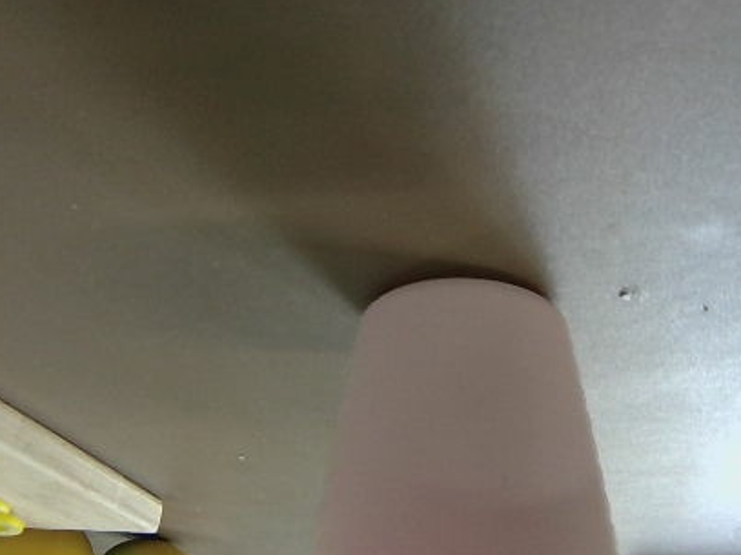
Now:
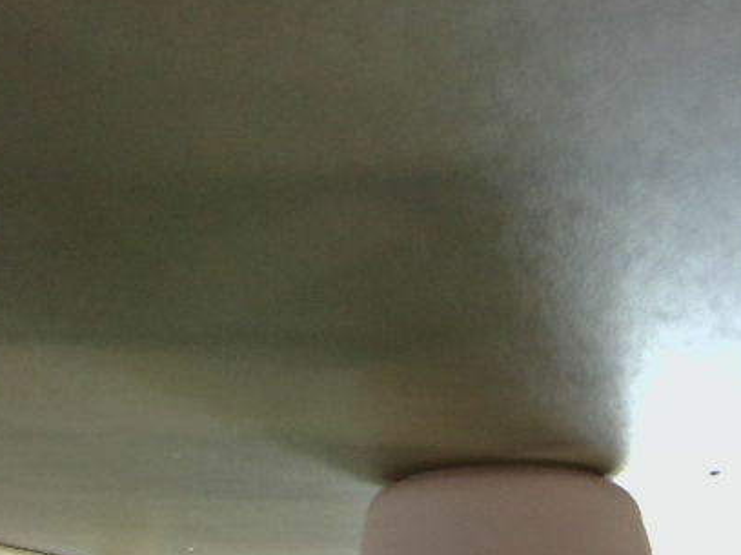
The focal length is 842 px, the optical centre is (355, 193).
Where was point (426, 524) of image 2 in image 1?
[398, 314]
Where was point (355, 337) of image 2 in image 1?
[314, 81]
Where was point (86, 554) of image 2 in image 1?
[156, 484]
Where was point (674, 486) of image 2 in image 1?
[610, 324]
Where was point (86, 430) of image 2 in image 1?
[152, 223]
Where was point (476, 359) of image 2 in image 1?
[396, 109]
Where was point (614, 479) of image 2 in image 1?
[556, 309]
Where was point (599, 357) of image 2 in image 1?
[476, 105]
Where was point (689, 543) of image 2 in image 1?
[673, 453]
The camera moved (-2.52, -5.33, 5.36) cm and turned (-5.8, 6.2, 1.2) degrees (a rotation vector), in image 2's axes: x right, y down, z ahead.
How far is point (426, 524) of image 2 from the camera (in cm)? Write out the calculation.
Same point in image 1: (398, 314)
Lens distortion: small
With the camera's turn undone = (398, 314) rotated by (5.8, -6.2, -1.2) degrees = (308, 228)
Shift in y = 228 - 524 = -296 px
Pixels from centre = 228 - 193 = 35 px
Depth = (focal length * move down - pixels from centre * move ahead) / shift = (842 * (-5.33) - 35 * 5.36) / (-296) = (-4487.86 - 187.6) / (-296) = -4675.46 / (-296) = 15.8 cm
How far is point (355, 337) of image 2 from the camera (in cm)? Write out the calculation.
Same point in image 1: (314, 81)
Lens distortion: small
With the camera's turn undone = (314, 81) rotated by (5.8, -6.2, -1.2) degrees = (217, -7)
Shift in y = -7 - 337 = -344 px
Pixels from centre = -7 - 193 = -200 px
Depth = (focal length * move down - pixels from centre * move ahead) / shift = (842 * (-5.33) - (-200) * 5.36) / (-344) = (-4487.86 - (-1072)) / (-344) = -3415.86 / (-344) = 9.9 cm
